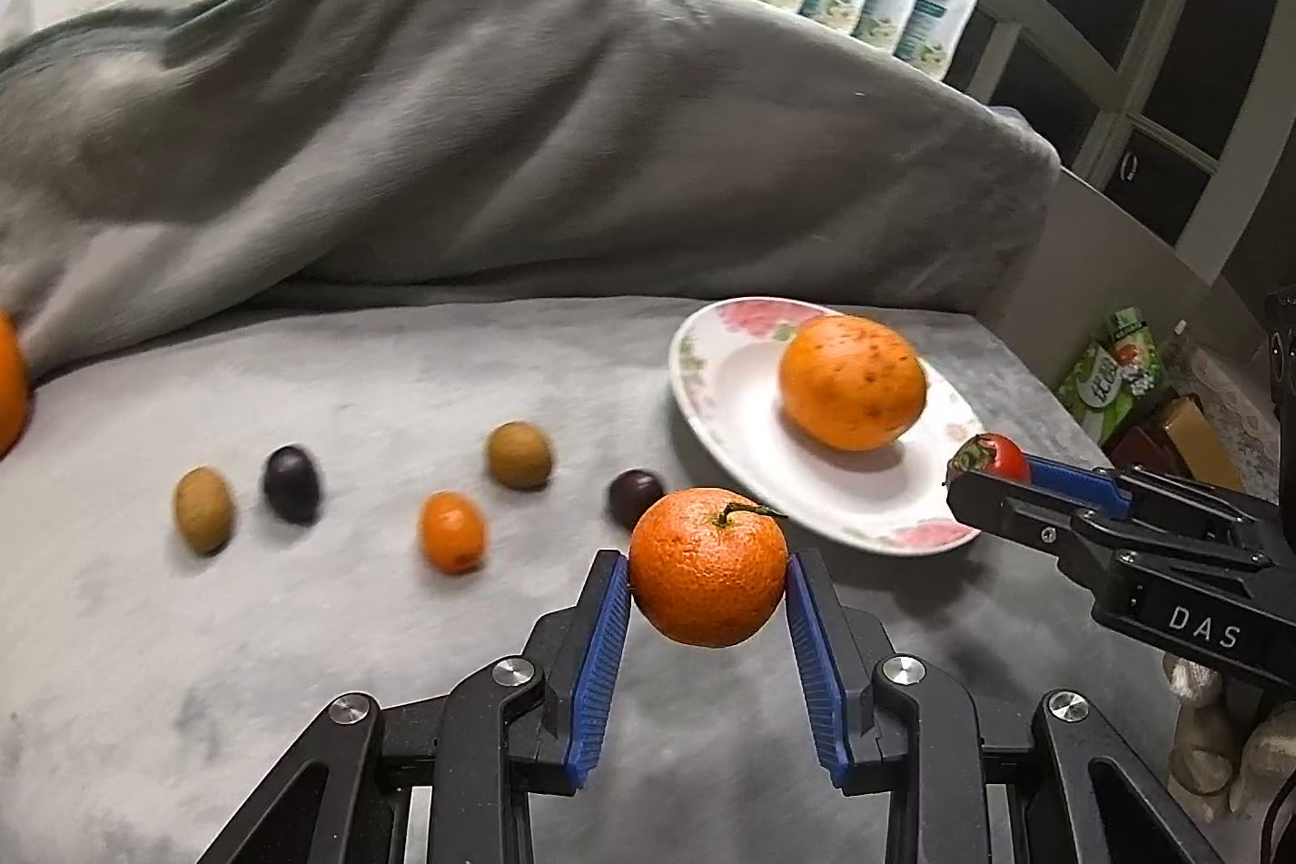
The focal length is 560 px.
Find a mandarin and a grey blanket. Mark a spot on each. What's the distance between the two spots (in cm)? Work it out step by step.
Mandarin: pixel (708, 580), depth ≈ 10.9 cm
Grey blanket: pixel (266, 637), depth ≈ 12.8 cm
Gap in the image plane ≈ 14.8 cm
Depth gap = 12.8 − 10.9 = 1.9 cm
Total distance = √(gap in the image plane² + depth gap²) = √(14.8² + 1.9²) = 14.9 cm
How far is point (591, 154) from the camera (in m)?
0.26
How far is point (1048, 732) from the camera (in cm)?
5.9
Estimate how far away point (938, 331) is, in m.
0.44
